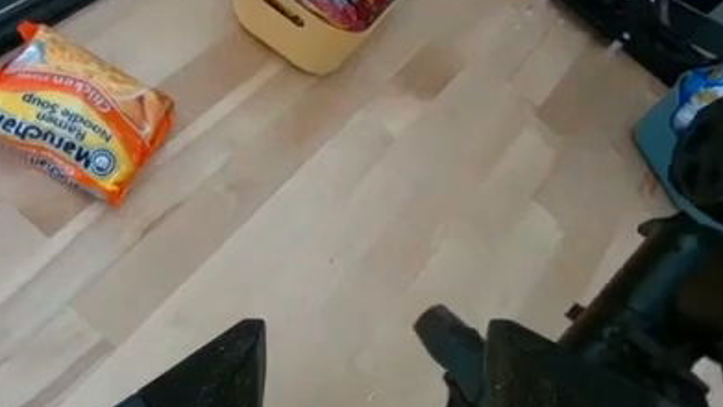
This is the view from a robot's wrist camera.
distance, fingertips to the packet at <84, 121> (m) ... 0.39
